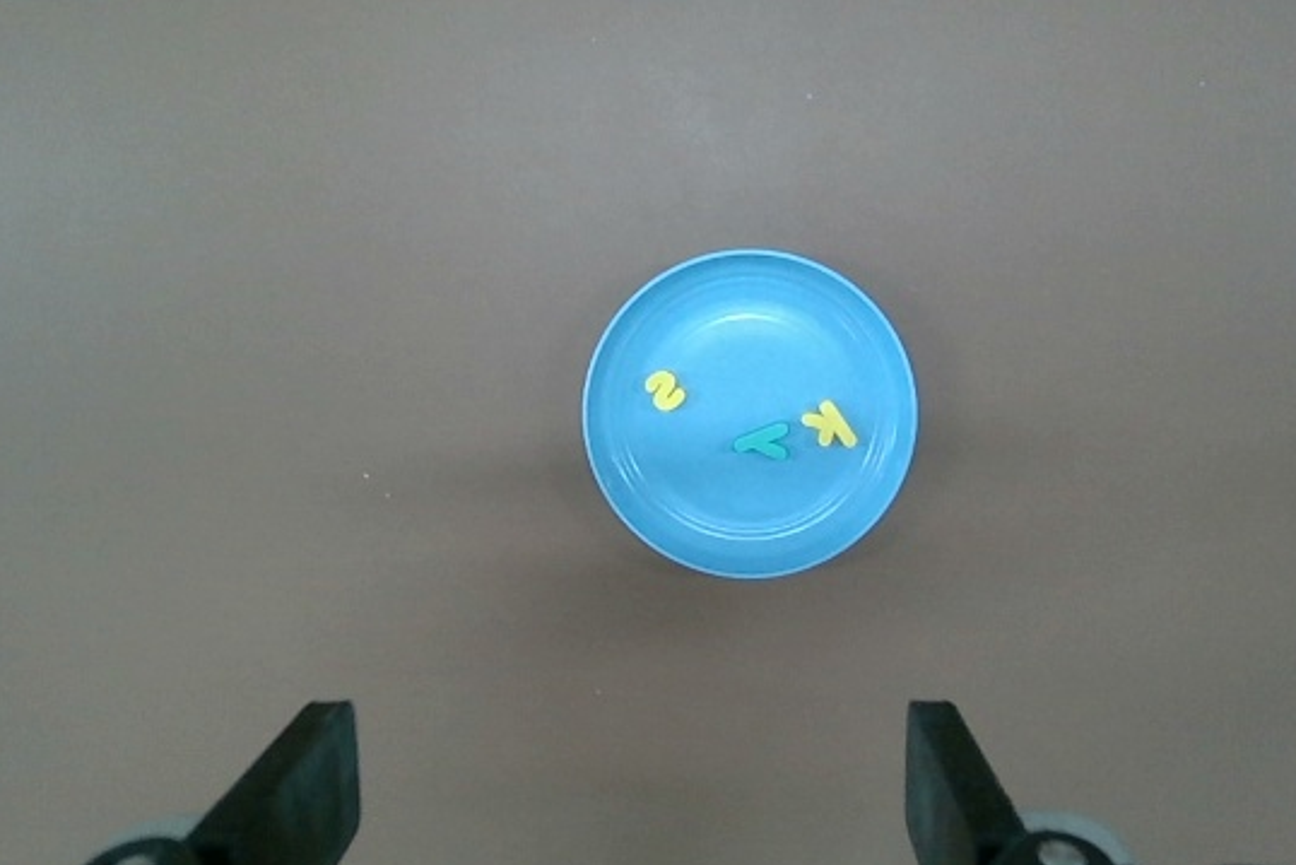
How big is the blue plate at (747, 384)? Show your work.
True size ≈ 19.7 cm
Opposite edges: (584, 414), (916, 414)
Size in the image = 916 - 584 = 332 px
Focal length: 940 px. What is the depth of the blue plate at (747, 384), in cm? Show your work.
Distance from the camera = focal length × true size / size in the image = 940 × 19.7 / 332 = 55.8 cm
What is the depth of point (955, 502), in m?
0.581
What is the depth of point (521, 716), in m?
0.602
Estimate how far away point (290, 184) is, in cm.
56.7
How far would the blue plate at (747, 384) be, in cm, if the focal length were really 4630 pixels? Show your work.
Distance from the camera = focal length × true size / size in the image = 4630 × 19.7 / 332 = 274.7 cm
